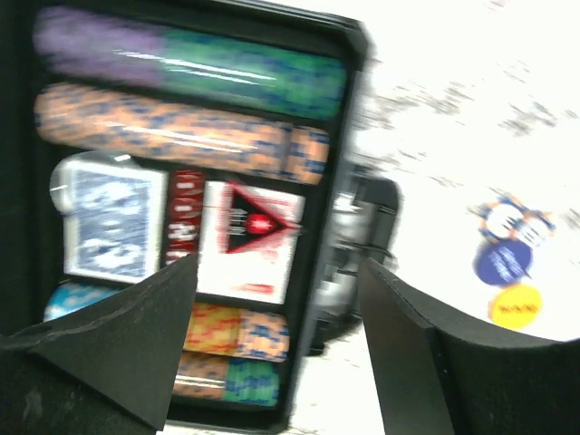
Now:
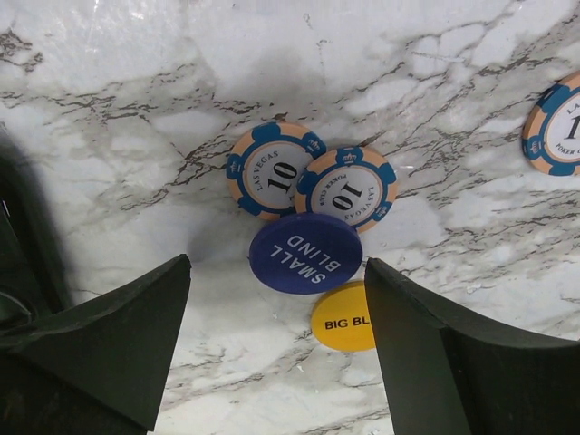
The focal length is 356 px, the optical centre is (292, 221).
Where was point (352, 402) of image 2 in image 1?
hidden
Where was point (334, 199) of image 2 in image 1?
[525, 235]
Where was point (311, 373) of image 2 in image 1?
hidden
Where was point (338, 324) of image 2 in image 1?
[507, 310]
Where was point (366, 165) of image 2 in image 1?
[543, 220]
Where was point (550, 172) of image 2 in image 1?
out of view
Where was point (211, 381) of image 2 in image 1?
hidden
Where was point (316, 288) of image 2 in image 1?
[504, 284]
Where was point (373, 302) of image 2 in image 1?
on the gripper
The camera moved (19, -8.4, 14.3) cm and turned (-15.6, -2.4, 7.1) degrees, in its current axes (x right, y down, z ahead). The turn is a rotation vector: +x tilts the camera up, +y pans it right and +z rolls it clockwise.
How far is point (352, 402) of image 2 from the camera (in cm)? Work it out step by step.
Same point in image 1: hidden, so can't triangulate
Depth ~ 22.4 cm
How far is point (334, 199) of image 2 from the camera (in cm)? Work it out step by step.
Same point in image 1: (525, 235)
Lens distortion: small
Without the rotation = (525, 235) rotated by (15.6, 2.4, -7.1) degrees = (550, 103)
Shift in x = 550 - 334 = 216 px
Pixels from centre = 550 - 292 = 258 px
Depth = (focal length * move right - pixels from centre * move ahead) / shift = (356 * 19 - 258 * 14.3) / 216 = (6764 - 3689.4) / 216 = 3074.6 / 216 = 14.2 cm
